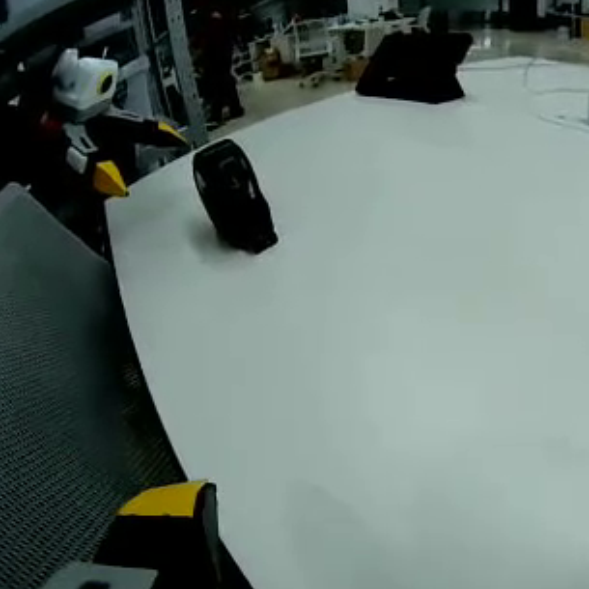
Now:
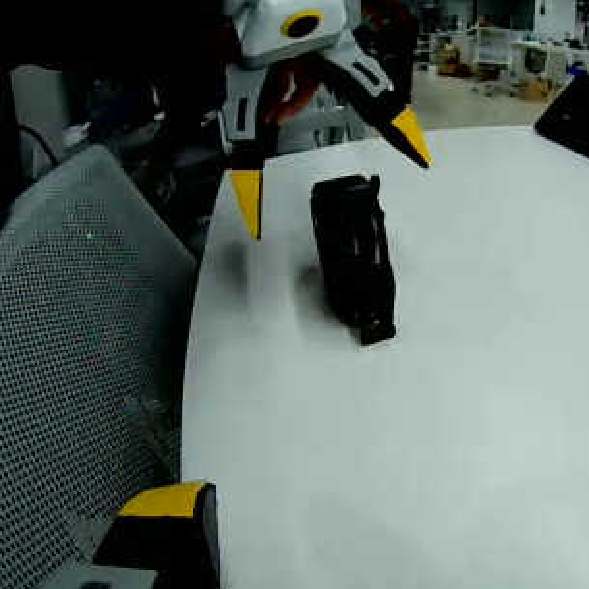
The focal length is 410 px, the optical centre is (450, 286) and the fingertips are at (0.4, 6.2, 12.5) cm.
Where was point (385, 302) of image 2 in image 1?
[265, 221]
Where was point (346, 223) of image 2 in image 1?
[225, 169]
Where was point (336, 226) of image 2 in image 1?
[217, 172]
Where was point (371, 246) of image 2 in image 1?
[246, 182]
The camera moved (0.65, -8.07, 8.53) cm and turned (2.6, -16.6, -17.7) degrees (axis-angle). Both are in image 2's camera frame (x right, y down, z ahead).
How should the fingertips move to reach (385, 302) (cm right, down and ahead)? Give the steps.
In image 1: (265, 221)
Lens distortion: too large to triangulate
Estimated depth ≈ 26.3 cm
Right of the camera = (x - centre x) * depth / focal length = (385 - 450) * 26.3 / 410 = -4.2 cm
Down from the camera = (y - centre y) * depth / focal length = (302 - 286) * 26.3 / 410 = 1.0 cm
Offset = (right, down, depth) - fingertips = (-4.2, 1.0, 26.3) - (0.4, 6.2, 12.5) = (-4.6, -5.2, 13.8) cm
Would the fingertips close on that exact spot? no
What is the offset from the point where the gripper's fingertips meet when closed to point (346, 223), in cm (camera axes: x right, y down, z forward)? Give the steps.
In image 1: (225, 169)
Lens distortion: too large to triangulate
Estimated depth ≈ 25.1 cm
Right of the camera ≈ -6.5 cm
Down from the camera ≈ -4.0 cm
Offset = (right, down, depth) - fingertips = (-6.5, -4.0, 25.1) - (0.4, 6.2, 12.5) = (-6.9, -10.2, 12.6) cm
Would the fingertips close on that exact spot? no
